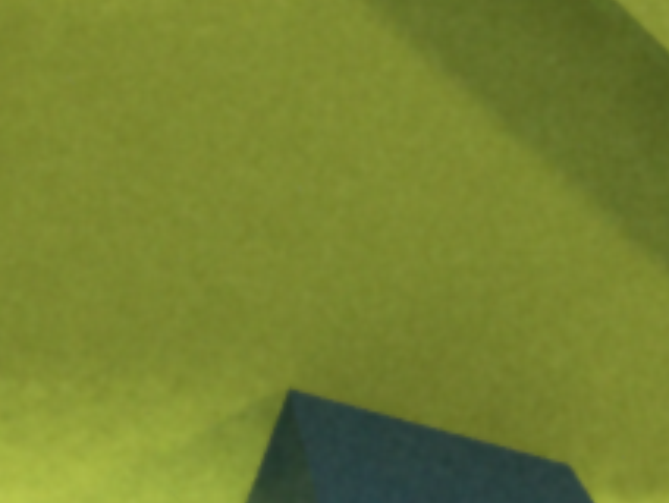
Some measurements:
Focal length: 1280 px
Less than 9.6 cm between the lens and the tray near 146,303?
nope
Distance from camera to the surface at 215,114: does it exceed 20 cm?
nope
Give me the depth of the surface at 500,117. I need it in cm. Roughly is fine.
16 cm
distance from camera to the surface at 95,237? I need it in cm. Roughly is fine.
16 cm
